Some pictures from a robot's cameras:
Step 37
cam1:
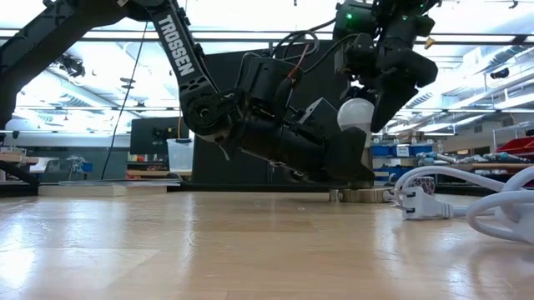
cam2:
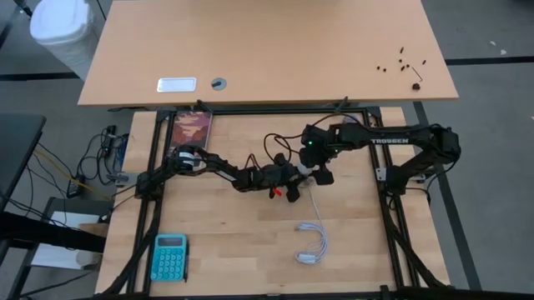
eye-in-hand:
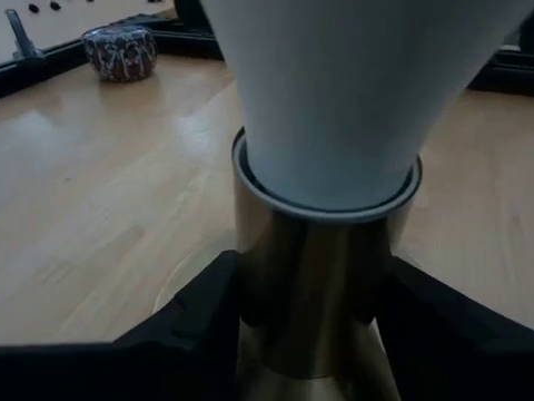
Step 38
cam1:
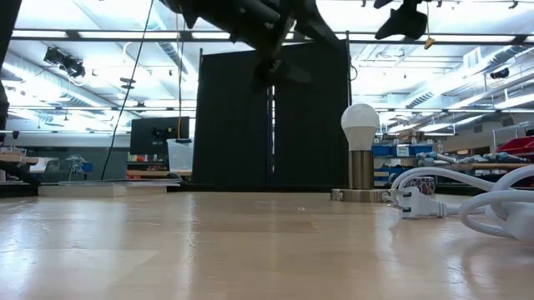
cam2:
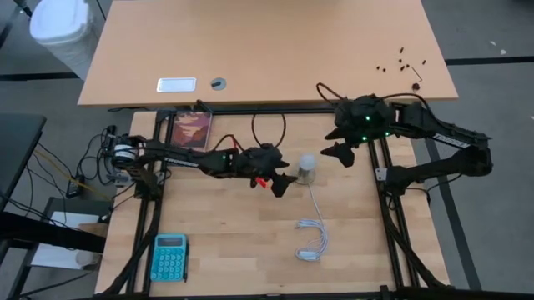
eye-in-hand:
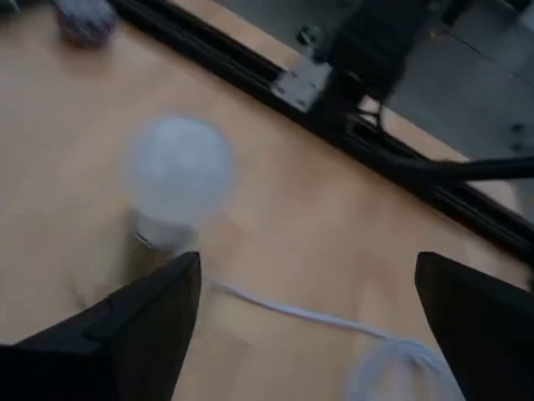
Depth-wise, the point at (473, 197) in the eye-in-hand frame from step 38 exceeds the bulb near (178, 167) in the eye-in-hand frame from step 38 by 32.0 centimeters.
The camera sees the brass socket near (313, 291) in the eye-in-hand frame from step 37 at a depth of 7.4 centimeters.
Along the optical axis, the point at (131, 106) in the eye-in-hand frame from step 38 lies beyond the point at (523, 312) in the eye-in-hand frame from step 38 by 34.5 centimeters.
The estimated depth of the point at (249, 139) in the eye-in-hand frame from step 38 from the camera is 44.6 centimeters.
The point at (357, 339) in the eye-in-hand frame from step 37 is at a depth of 9.2 centimeters.
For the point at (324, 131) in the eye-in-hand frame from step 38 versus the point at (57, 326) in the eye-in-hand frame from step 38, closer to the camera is the point at (57, 326) in the eye-in-hand frame from step 38.
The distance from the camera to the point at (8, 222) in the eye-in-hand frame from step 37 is 15.9 centimeters.
